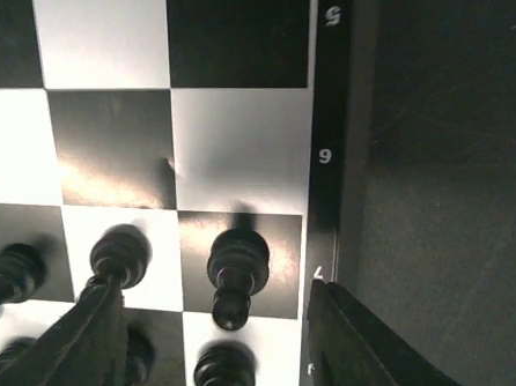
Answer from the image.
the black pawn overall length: 2.9 cm
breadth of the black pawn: 1.6 cm
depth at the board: 10.2 cm
